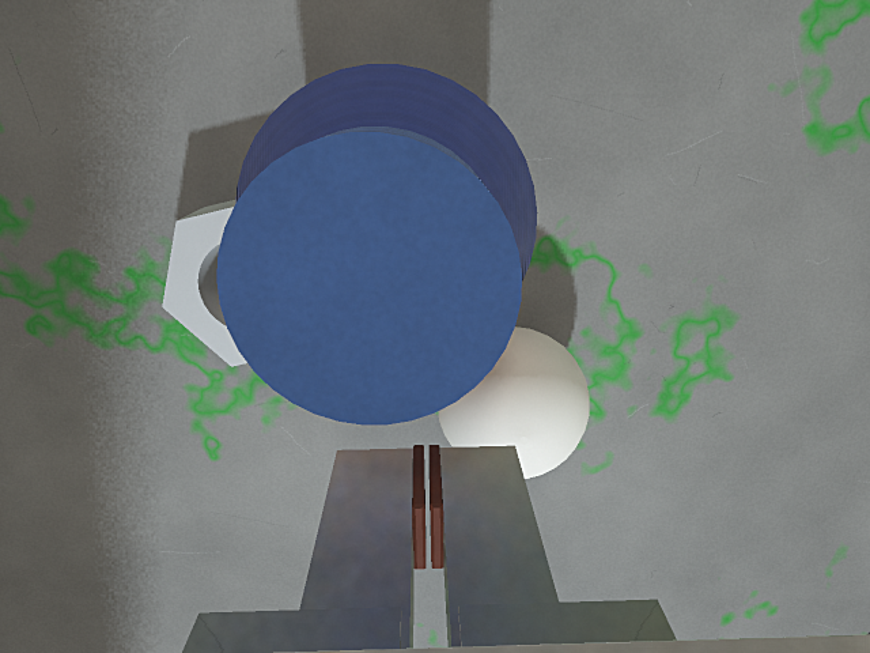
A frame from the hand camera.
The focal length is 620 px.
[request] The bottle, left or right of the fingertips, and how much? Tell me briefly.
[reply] 0.2 inches left.
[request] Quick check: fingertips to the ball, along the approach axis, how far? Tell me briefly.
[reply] 1.5 inches forward.
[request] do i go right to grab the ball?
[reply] yes
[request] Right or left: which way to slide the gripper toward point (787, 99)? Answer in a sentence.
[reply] The answer is right.
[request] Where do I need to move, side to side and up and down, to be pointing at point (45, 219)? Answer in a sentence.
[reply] You'd go 4.0 inches left and 1.2 inches up.
